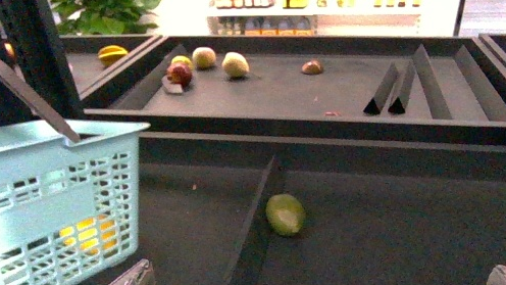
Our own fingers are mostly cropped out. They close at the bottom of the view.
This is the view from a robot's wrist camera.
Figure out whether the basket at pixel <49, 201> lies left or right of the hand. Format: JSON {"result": "left"}
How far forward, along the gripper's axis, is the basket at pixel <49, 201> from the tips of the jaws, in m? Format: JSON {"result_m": 0.31}
